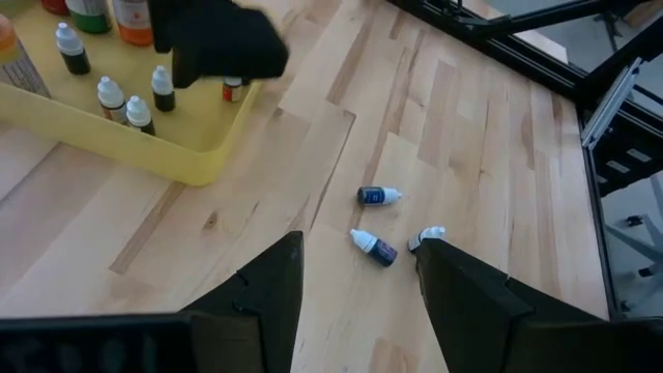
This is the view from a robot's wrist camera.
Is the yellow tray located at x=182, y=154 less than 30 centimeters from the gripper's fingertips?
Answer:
Yes
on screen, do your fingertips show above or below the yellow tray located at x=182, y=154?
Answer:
Below
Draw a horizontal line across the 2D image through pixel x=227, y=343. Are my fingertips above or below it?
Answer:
Above
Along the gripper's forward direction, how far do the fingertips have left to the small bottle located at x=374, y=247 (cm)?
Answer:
18.2 centimeters
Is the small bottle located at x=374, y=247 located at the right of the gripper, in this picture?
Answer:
Yes
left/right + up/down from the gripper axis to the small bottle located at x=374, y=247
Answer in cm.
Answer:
2.7 centimeters to the right; 10.3 centimeters down
